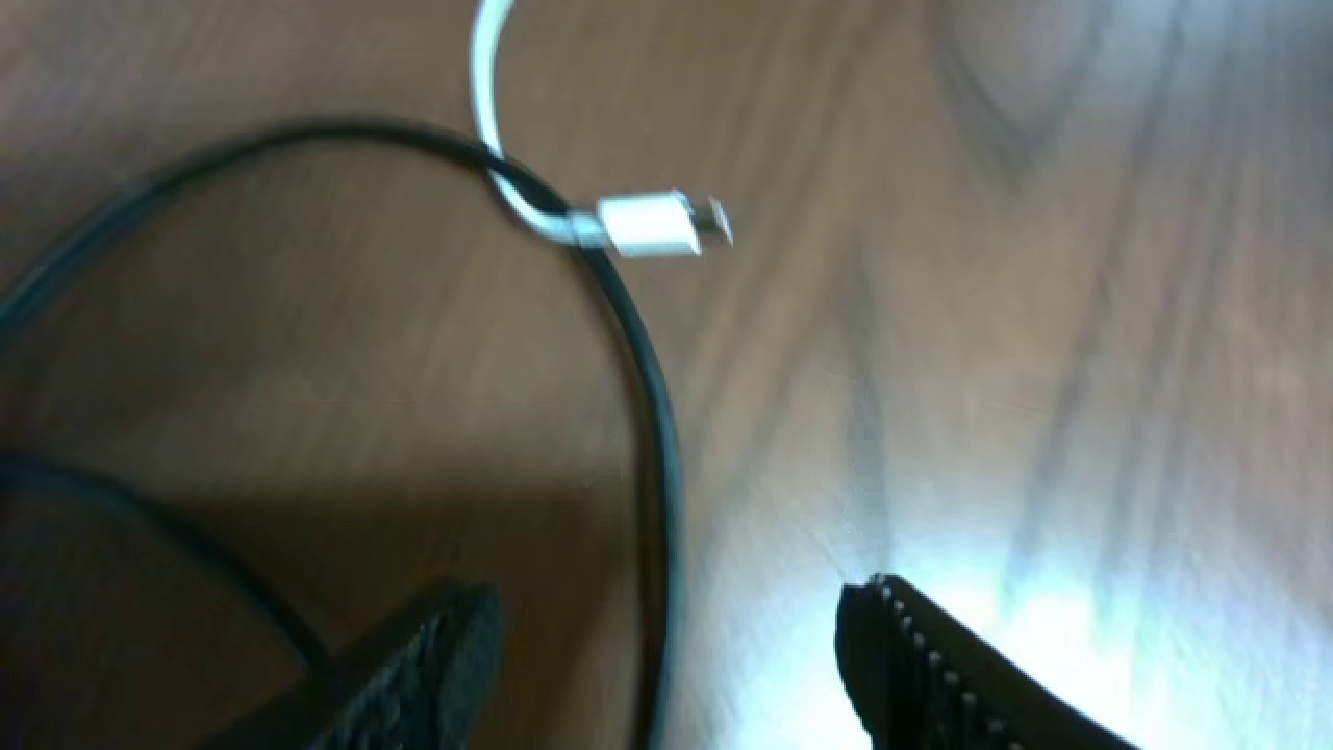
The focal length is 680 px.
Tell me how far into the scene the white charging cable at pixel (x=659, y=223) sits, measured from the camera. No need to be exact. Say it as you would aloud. One hundred fifty-six millimetres
